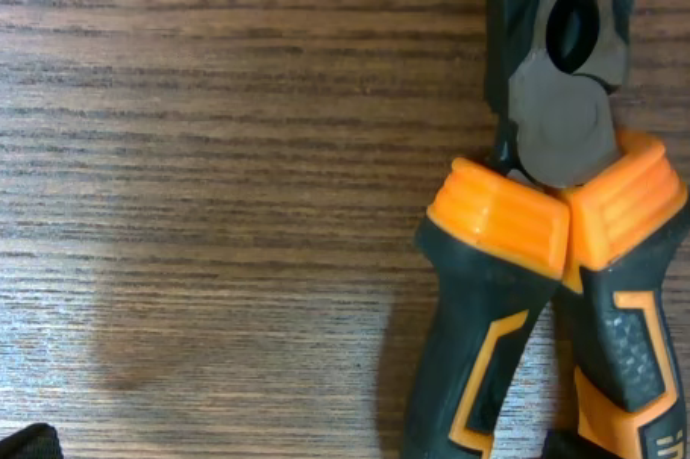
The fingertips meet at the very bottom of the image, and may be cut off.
<question>For the next grasp on the pliers at 557,224, shift left or shift right? Tell me briefly.</question>
<answer>Right, judging by the image.</answer>
<question>Find the distance between the pliers at 557,224 and the camera. [cm] Answer in a sentence.</question>
<answer>The depth is 7.3 cm.</answer>
